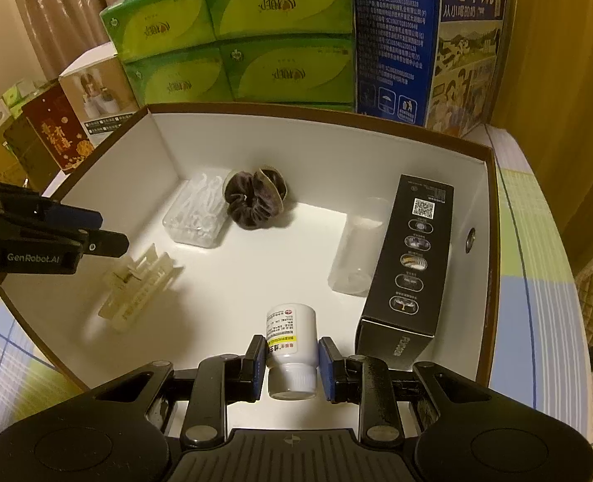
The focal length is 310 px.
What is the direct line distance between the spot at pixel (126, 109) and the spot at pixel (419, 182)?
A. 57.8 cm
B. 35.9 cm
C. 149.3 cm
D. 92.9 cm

B

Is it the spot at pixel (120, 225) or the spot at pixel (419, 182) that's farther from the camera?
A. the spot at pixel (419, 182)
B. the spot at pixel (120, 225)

B

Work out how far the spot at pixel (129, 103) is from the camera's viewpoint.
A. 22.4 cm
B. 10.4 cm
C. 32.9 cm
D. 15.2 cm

C

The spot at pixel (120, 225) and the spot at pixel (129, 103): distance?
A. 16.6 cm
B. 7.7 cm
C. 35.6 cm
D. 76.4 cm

A

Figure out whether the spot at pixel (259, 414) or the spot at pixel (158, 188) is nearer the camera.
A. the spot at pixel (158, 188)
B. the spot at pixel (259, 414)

B

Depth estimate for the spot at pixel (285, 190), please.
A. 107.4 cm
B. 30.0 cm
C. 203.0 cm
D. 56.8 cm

B

